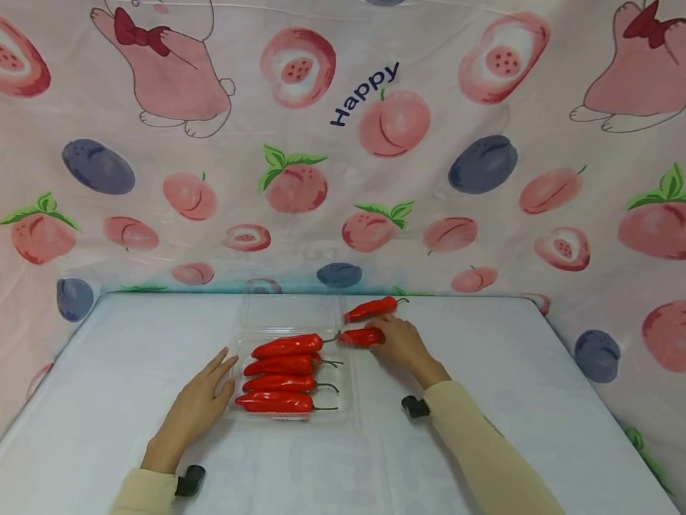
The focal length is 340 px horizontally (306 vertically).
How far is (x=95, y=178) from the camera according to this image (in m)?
0.51

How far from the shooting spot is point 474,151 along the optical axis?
0.55 m

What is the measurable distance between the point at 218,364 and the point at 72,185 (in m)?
0.41

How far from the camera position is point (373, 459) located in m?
0.53

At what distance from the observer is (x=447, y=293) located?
0.83 meters

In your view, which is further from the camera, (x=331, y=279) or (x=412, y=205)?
(x=331, y=279)

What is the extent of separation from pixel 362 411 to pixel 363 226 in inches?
14.05

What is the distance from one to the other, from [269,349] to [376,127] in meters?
0.44

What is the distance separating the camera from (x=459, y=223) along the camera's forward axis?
659mm

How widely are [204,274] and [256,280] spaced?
0.12m

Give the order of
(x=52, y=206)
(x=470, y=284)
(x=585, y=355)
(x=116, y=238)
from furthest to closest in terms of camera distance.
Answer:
1. (x=470, y=284)
2. (x=585, y=355)
3. (x=116, y=238)
4. (x=52, y=206)

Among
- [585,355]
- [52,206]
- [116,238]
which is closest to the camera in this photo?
[52,206]

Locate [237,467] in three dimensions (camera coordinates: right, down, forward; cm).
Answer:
(-15.8, 34.8, 49.6)

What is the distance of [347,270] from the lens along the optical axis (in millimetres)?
759

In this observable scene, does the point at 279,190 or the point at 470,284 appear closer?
the point at 279,190

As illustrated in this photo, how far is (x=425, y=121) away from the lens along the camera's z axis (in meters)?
0.51

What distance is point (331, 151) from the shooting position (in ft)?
1.72

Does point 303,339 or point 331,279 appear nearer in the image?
point 303,339

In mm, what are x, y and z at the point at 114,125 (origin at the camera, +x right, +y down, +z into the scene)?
(-320, -207, 450)

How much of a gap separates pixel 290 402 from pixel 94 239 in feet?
1.63

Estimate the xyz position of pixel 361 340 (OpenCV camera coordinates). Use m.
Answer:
(0.033, 0.175, 0.656)

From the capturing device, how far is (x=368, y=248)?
695 millimetres

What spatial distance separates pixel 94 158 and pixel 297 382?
516 mm
